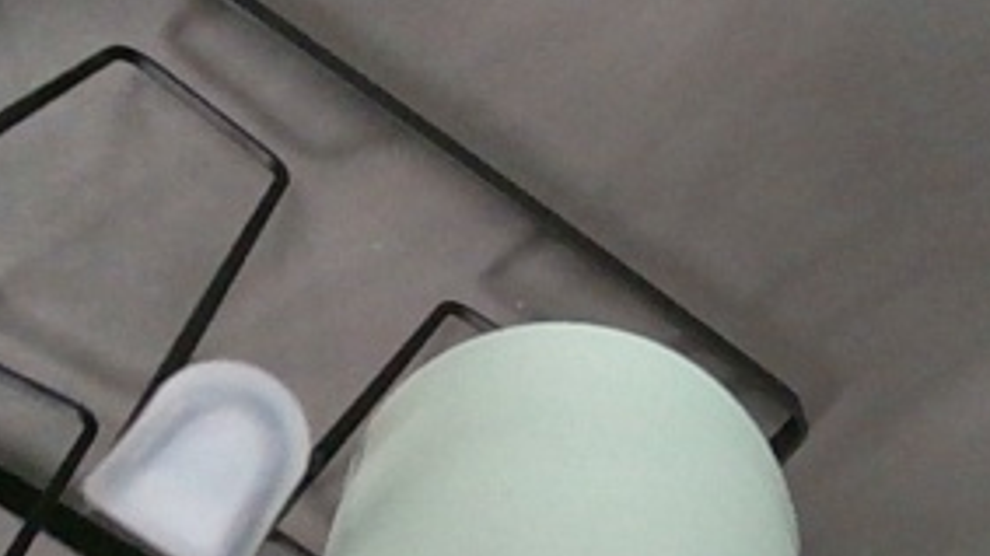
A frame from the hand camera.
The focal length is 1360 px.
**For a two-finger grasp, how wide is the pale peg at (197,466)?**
1.9 cm

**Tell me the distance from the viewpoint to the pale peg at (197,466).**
15.0 cm

